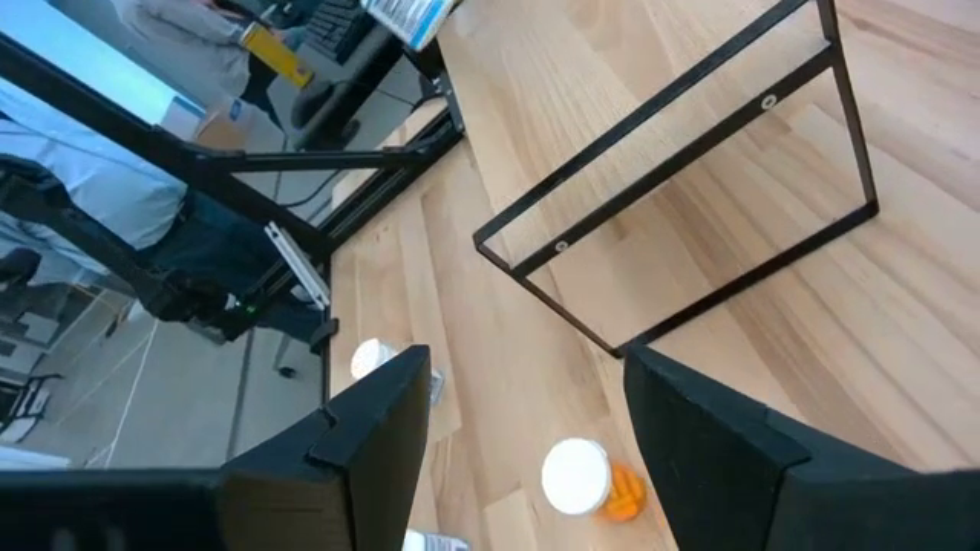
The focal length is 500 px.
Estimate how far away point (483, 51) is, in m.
0.468
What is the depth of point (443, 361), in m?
0.527
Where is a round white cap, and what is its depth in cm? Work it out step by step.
Position in the image: (576, 472)
Edges: (576, 438), (576, 515)
Apparent size = 515 - 438 = 77 px
Actual size: about 4.4 cm
Depth = focal length * actual size / apparent size = 500 * 4.4 / 77 = 28.6 cm
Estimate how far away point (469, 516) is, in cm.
41.6
